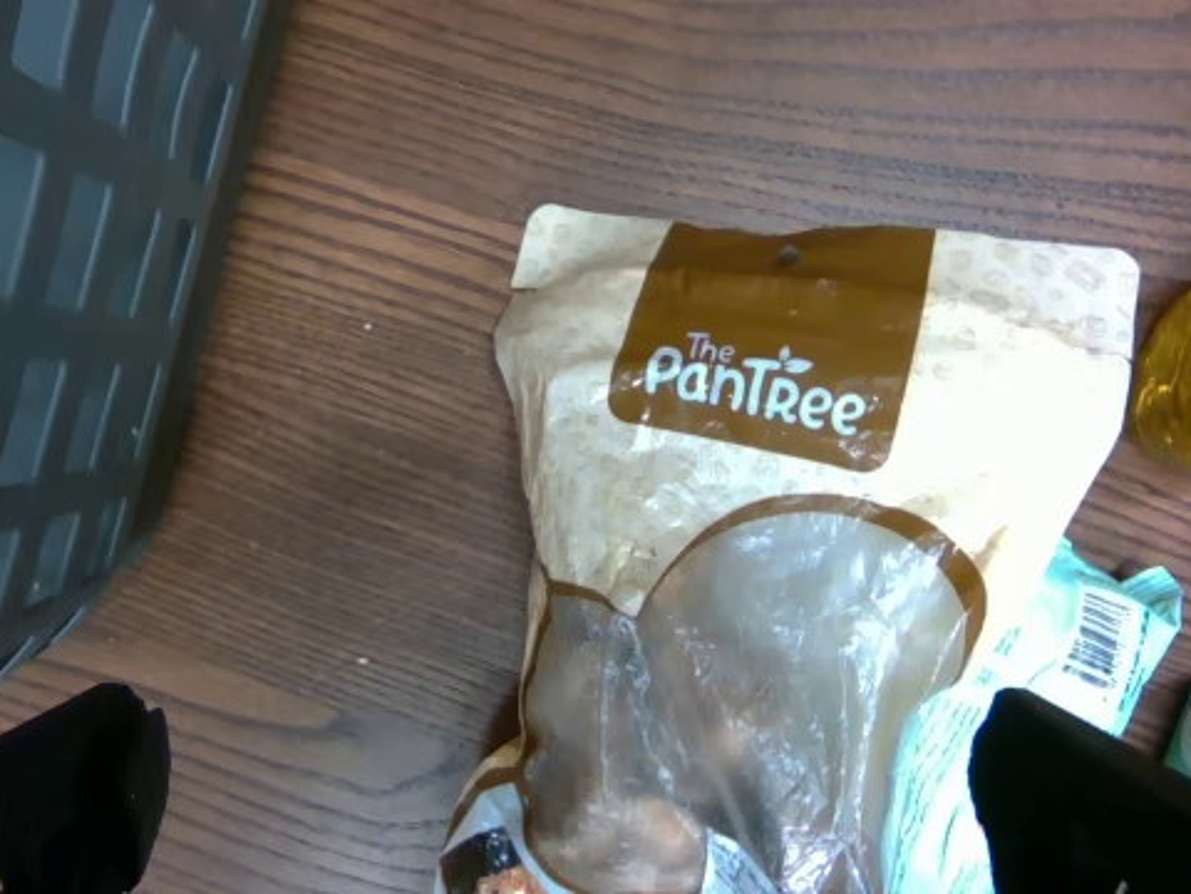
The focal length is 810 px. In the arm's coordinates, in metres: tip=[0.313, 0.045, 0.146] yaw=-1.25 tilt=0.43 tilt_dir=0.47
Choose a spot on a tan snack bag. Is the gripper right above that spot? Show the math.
Tan snack bag: at (817, 406)
Going straight down, the gripper lands at: (567, 568)
Offset right in the picture ~ 0.060 m
Offset up in the picture ~ 0.042 m
Picture right, in the arm's axes = (cos(yaw), sin(yaw)) = (cos(-1.25), sin(-1.25)) = (0.315, -0.949)
Picture up, in the arm's axes = (-sin(yaw), cos(yaw)) = (0.949, 0.315)
Move = offset right * picture right + offset up * picture up = 0.060 * (0.315, -0.949) + 0.042 * (0.949, 0.315) = (0.059, -0.044) m
New position = tip + move = (0.313, 0.045) + (0.059, -0.044) = (0.372, 0.001) m
Length of the move = sqrt(0.059**2 + (-0.044)**2) = 0.074 m
Lined up (within 0.02 m)? 0.074 >= 0.02, so no
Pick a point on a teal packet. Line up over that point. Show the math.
Teal packet: at (1080, 646)
Going straight down, the gripper lands at: (567, 568)
Offset right in the picture ~ 0.138 m
Offset up in the picture ~ -0.022 m
Picture right, in the arm's axes = (cos(yaw), sin(yaw)) = (cos(-1.25), sin(-1.25)) = (0.315, -0.949)
Picture up, in the arm's axes = (-sin(yaw), cos(yaw)) = (0.949, 0.315)
Move = offset right * picture right + offset up * picture up = 0.138 * (0.315, -0.949) + (-0.022) * (0.949, 0.315) = (0.023, -0.138) m
New position = tip + move = (0.313, 0.045) + (0.023, -0.138) = (0.336, -0.093) m
Length of the move = sqrt(0.023**2 + (-0.138)**2) = 0.140 m
Lined up to begin with (within 0.02 m)? 0.140 >= 0.02, so no
